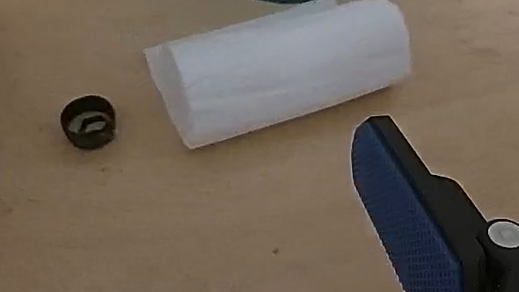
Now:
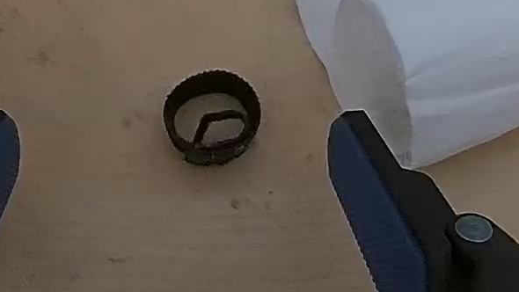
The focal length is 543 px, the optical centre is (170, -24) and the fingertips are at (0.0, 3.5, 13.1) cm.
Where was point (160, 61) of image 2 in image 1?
[57, 92]
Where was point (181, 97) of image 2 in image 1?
[71, 112]
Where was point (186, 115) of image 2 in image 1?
[74, 121]
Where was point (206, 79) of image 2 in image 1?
[85, 101]
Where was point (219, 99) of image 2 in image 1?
[93, 113]
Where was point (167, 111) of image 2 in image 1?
[63, 119]
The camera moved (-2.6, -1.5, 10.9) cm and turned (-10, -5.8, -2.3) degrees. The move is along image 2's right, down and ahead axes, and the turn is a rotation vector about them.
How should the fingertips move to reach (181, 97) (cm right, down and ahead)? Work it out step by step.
Match in image 1: (71, 112)
Lens distortion: small
With the camera's turn undone = (71, 112) rotated by (10, 5.8, 2.3) degrees = (126, 11)
Disparity in y = 11 - 97 = -86 px
Pixels from centre = 11 - (-24) = 35 px
Depth = (focal length × move down - pixels from centre × move ahead) / disparity = (543 × (-1.5) - 35 × 10.9) / (-86) = (-814.5 - 381.5) / (-86) = -1196 / (-86) = 13.9 cm
Right of the camera = (x - centre x) × depth / focal length = (181 - 170) × 13.9 / 543 = 0.3 cm
Down from the camera = (y - centre y) × depth / focal length = (97 - (-24)) × 13.9 / 543 = 3.1 cm
Offset = (right, down, depth) - fingertips = (0.3, 3.1, 13.9) - (0.0, 3.5, 13.1) = (0.3, -0.4, 0.8) cm
Between the fingers? maybe
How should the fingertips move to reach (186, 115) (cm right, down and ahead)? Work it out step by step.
Match in image 1: (74, 121)
Lens distortion: small
With the camera's turn undone = (74, 121) rotated by (10, 5.8, 2.3) degrees = (128, 19)
Disparity in y = 19 - 115 = -96 px
Pixels from centre = 19 - (-24) = 43 px
Depth = (focal length × move down - pixels from centre × move ahead) / disparity = (543 × (-1.5) - 43 × 10.9) / (-96) = (-814.5 - 468.7) / (-96) = -1283.2 / (-96) = 13.4 cm
Right of the camera = (x - centre x) × depth / focal length = (186 - 170) × 13.4 / 543 = 0.4 cm
Down from the camera = (y - centre y) × depth / focal length = (115 - (-24)) × 13.4 / 543 = 3.4 cm
Offset = (right, down, depth) - fingertips = (0.4, 3.4, 13.4) - (0.0, 3.5, 13.1) = (0.4, -0.1, 0.3) cm
Between the fingers? yes
